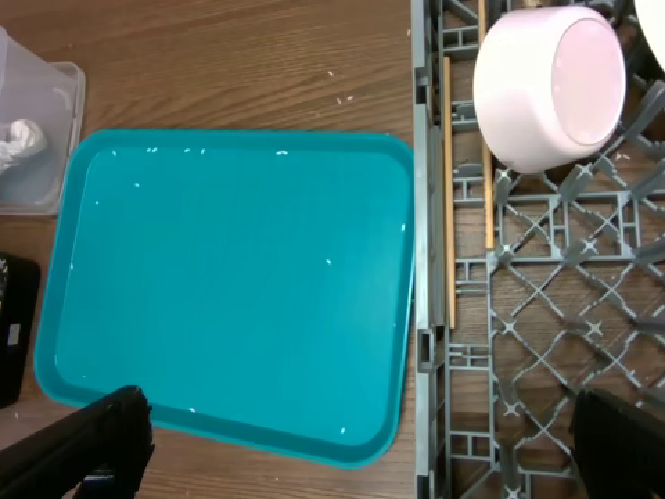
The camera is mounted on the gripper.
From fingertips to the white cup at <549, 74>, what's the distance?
Approximately 10.2 inches.
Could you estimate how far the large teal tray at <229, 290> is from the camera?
Approximately 17.9 inches.
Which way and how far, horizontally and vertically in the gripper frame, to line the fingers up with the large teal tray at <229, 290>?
5.4 inches to the left and 6.2 inches down.
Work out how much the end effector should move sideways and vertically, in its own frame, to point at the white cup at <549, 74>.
4.5 inches to the right and 2.1 inches up.
